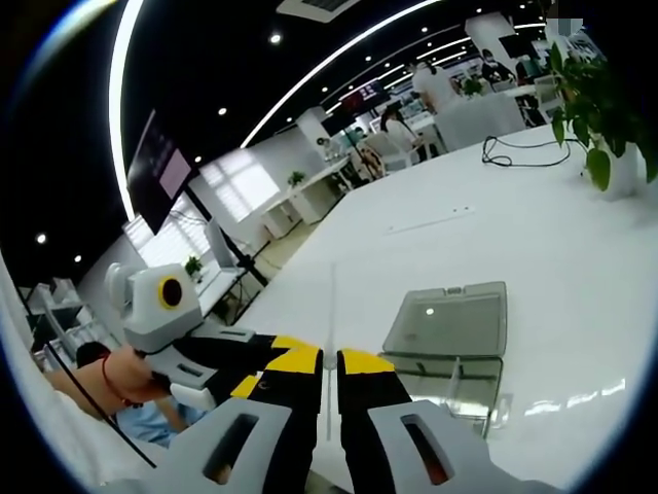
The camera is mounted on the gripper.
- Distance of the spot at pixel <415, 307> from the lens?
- The spot at pixel <415, 307> sits about 30.5 centimeters away.
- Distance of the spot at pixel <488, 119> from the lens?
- The spot at pixel <488, 119> sits about 69.0 centimeters away.
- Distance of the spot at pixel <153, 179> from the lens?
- The spot at pixel <153, 179> sits about 68.4 centimeters away.
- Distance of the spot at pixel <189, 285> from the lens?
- The spot at pixel <189, 285> sits about 16.4 centimeters away.
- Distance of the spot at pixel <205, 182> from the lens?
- The spot at pixel <205, 182> sits about 452.8 centimeters away.
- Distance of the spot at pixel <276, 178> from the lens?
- The spot at pixel <276, 178> sits about 566.9 centimeters away.
